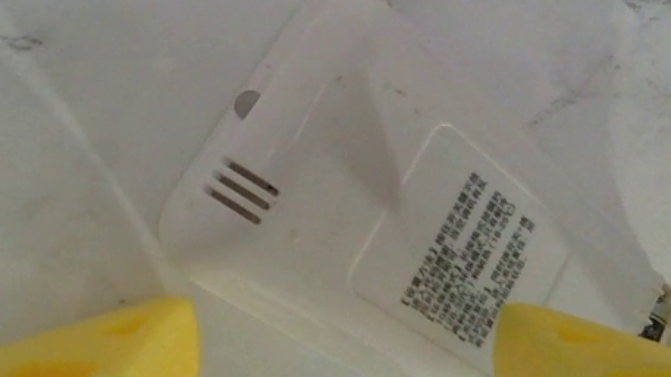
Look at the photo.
Distance from the fingertips to the white plastic remote seen at <360, 228>: 0.8 inches.
